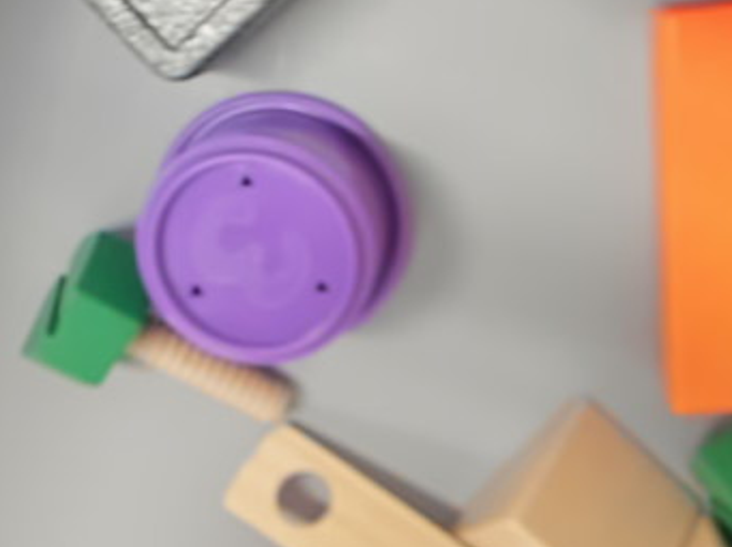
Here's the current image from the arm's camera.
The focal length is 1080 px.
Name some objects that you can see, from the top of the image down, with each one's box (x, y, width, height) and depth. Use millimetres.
purple plastic cup: [137, 92, 275, 273], 224 mm
green rounded block: [24, 232, 126, 154], 234 mm

